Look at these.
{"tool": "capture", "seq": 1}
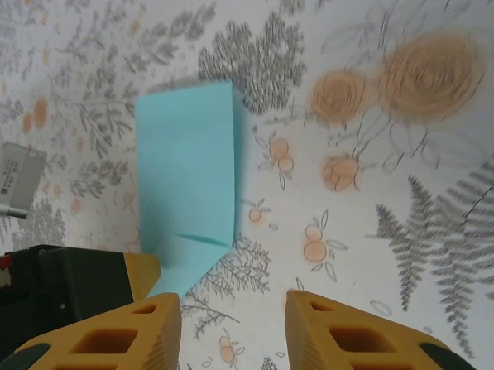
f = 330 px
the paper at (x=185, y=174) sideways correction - Left: 33mm.
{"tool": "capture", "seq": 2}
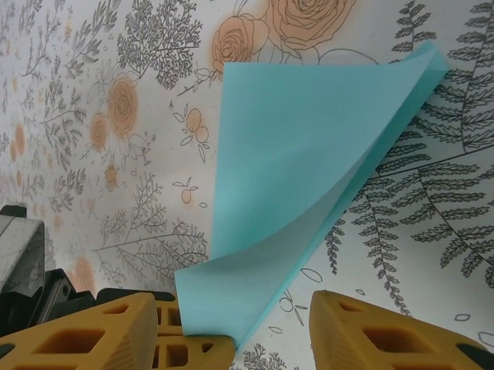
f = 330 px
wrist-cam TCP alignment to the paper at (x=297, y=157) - Right: 26mm and up: 26mm.
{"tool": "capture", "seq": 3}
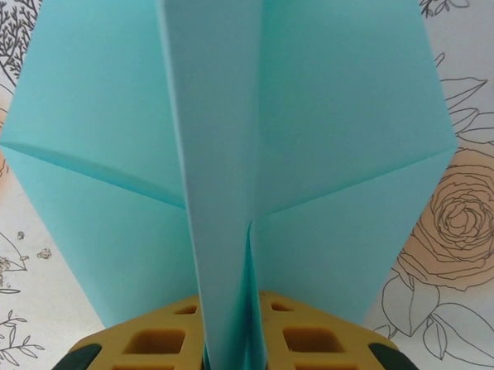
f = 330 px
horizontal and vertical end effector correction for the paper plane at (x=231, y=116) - Left: 1mm and up: 56mm.
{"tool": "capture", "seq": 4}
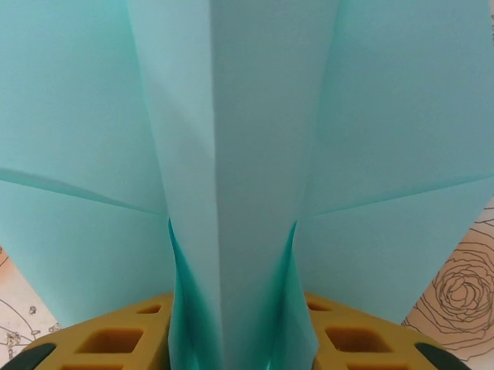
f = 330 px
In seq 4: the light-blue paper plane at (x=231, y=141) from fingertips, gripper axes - Left: 1mm, up: 50mm and back: 0mm.
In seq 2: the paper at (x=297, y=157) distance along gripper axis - 54mm.
